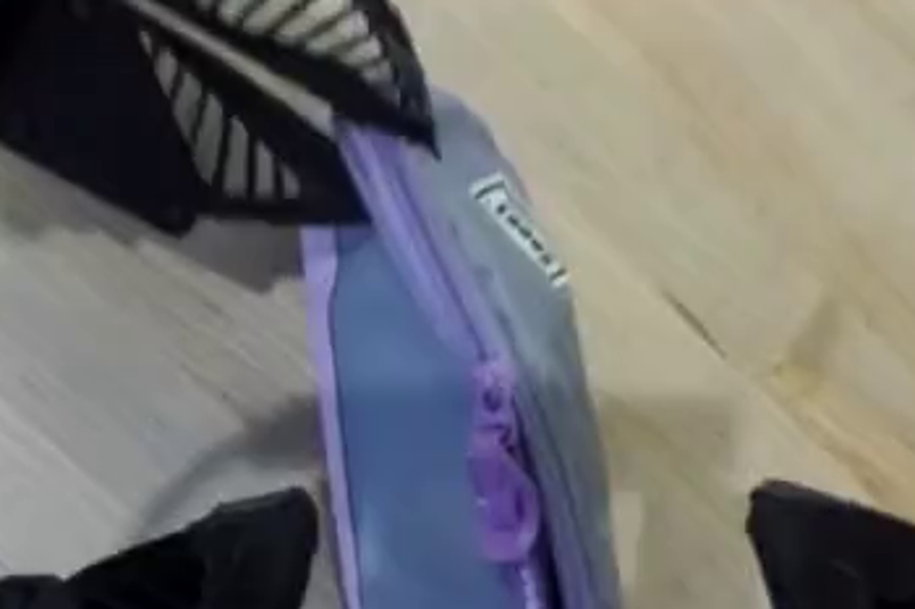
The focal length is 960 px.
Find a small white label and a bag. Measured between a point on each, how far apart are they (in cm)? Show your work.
Small white label: at (495, 197), depth: about 26.4 cm
Bag: at (458, 416), depth: about 24.9 cm
Offset in the image plane: about 6.2 cm
Depth offset = 26.4 - 24.9 = 1.5 cm
Total distance = sqrt(offset in the image plane^2 + depth offset^2) = sqrt(6.2^2 + 1.5^2) = 6.4 cm
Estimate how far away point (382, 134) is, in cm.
24.7
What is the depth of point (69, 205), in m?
0.314
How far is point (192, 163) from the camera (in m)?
0.222
